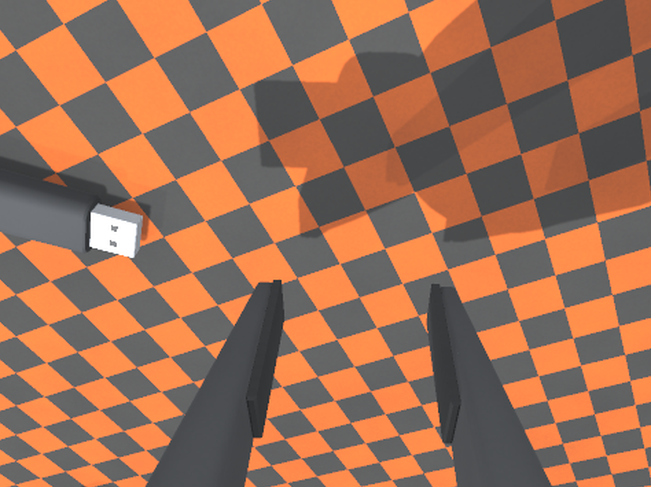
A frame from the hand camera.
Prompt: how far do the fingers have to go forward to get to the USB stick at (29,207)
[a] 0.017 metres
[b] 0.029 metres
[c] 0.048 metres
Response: a

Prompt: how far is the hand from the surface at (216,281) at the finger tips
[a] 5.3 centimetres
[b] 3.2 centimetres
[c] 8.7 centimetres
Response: a

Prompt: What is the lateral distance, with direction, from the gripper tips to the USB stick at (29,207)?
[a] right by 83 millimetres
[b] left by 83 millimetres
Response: b

